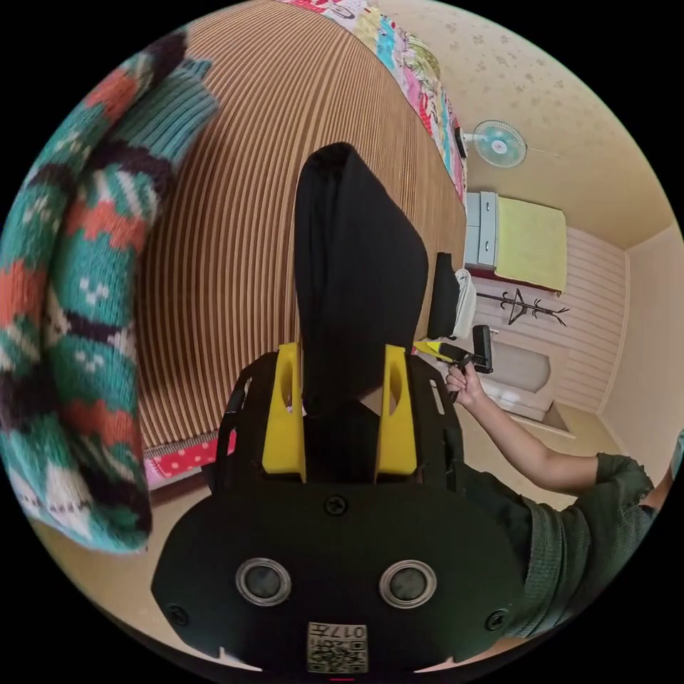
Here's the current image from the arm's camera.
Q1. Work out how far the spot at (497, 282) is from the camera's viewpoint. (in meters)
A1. 2.12 metres

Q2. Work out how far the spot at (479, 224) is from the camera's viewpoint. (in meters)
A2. 1.77 metres

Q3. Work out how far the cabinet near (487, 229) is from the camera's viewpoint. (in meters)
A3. 1.73 metres

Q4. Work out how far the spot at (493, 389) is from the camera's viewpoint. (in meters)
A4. 2.59 metres

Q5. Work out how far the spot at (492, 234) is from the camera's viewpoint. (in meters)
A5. 1.72 metres

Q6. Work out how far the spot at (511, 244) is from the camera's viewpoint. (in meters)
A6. 1.68 metres

